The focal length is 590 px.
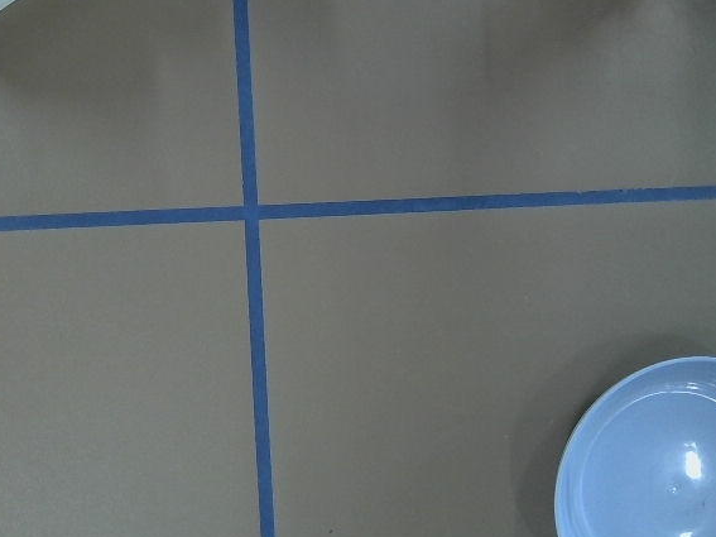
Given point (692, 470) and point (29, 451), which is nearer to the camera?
point (29, 451)

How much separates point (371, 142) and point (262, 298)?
134mm

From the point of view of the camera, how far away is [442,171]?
417 millimetres

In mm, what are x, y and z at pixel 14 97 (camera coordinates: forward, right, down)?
(398, -234, -116)

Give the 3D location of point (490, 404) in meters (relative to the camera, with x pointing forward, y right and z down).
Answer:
(0.422, 0.095, 0.098)

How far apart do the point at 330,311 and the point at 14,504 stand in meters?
0.257

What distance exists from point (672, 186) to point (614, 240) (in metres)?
0.058

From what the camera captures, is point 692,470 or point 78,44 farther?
point 692,470

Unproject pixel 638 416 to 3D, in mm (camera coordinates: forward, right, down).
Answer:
(426, 203, 107)

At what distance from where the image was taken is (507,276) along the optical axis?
0.421 metres

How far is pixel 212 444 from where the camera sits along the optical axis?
16.16 inches

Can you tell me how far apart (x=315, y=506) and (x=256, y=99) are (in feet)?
0.949

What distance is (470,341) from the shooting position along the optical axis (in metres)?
0.420

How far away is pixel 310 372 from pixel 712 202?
12.42 inches

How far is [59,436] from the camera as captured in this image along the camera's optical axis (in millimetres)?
404

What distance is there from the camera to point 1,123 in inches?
15.65

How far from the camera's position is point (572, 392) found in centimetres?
42.6

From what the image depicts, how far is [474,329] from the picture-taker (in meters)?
0.420

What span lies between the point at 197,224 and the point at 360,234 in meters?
0.113

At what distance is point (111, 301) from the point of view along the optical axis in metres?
0.404
